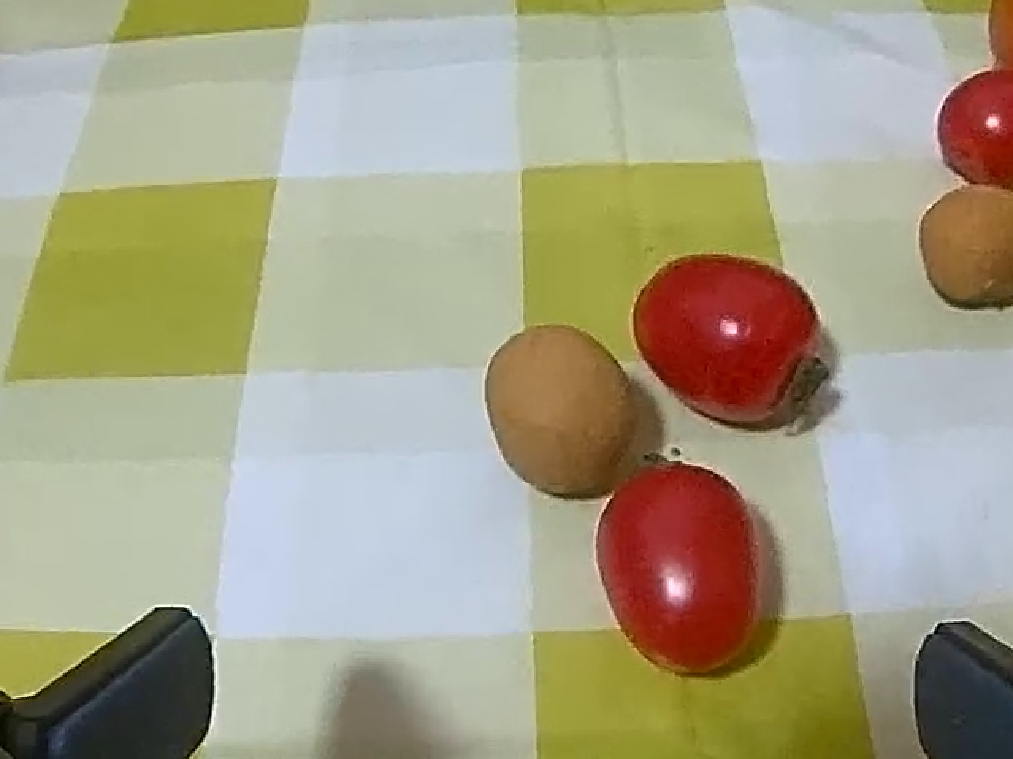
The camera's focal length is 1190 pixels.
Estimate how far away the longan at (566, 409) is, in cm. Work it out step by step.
Real size ≈ 2.7 cm
Endpoints: (503, 457), (623, 367)
Apparent size = √((623 - 503)² + (457 - 367)²) = 150 px
Distance = focal length × real size / apparent size = 1190 × 2.7 / 150 = 21.4 cm
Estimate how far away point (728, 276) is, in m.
0.218
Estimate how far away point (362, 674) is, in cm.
19.8
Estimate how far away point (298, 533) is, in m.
0.215
